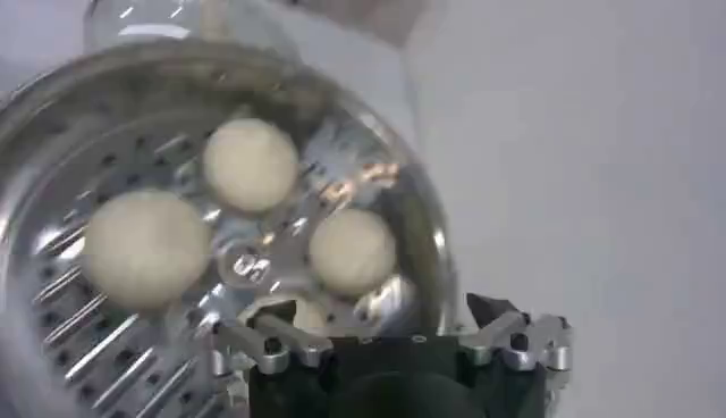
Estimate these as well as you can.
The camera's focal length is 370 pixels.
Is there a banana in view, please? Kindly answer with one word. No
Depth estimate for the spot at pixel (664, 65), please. 14 in
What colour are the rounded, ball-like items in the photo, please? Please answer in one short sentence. The rounded items are off-white.
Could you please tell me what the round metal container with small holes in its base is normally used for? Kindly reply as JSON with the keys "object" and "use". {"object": "round metal container with holes in its base", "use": "steaming food"}
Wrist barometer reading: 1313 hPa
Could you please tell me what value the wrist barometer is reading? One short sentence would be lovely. The wrist barometer is reading 1313 hPa.
